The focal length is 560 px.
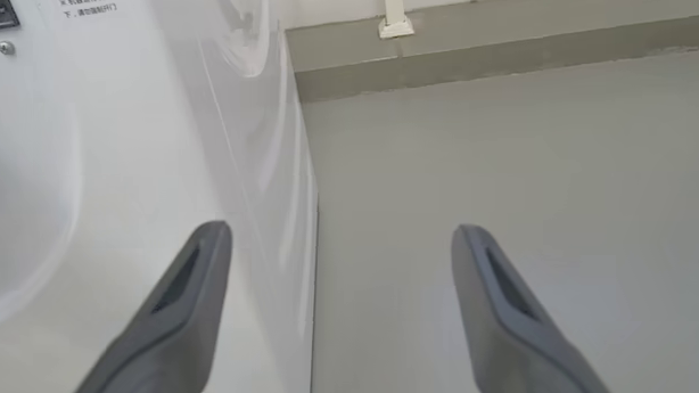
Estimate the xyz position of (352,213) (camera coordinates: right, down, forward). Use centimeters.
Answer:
(0.4, 2.4, 81.2)

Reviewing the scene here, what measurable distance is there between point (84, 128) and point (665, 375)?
553mm

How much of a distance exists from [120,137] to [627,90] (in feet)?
3.005

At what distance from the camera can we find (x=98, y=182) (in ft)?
1.091

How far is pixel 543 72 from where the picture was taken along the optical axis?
1.068 m

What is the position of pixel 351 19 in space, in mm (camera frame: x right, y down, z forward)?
(4, -380, 1176)

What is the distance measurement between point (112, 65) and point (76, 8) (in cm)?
3.3

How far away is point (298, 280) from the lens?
0.575m

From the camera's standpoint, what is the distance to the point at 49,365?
1.450 feet

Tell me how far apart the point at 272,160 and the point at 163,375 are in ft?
1.442

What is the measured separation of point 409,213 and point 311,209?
5.65 inches

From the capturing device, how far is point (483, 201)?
0.795 meters

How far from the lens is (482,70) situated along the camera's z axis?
42.53 inches

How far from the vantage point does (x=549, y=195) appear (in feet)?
2.569

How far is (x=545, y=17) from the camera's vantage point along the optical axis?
43.79 inches

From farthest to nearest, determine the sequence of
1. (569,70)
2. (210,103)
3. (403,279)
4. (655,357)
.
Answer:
(569,70) → (403,279) → (655,357) → (210,103)

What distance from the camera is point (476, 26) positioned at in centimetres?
111.7

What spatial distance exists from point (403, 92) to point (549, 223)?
0.442m

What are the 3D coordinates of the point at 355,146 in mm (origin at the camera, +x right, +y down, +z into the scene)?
(11, -86, 954)

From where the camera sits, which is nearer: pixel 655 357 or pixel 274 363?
pixel 274 363

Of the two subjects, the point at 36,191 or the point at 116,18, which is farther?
the point at 36,191

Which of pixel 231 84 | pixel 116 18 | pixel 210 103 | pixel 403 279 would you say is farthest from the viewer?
pixel 403 279

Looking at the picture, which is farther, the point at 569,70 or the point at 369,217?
the point at 569,70
